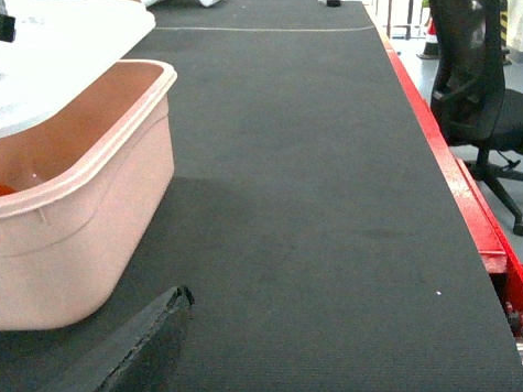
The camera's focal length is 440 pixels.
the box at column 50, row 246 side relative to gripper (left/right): Left
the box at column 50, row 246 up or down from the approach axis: Down
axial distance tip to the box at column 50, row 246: 17.3 cm
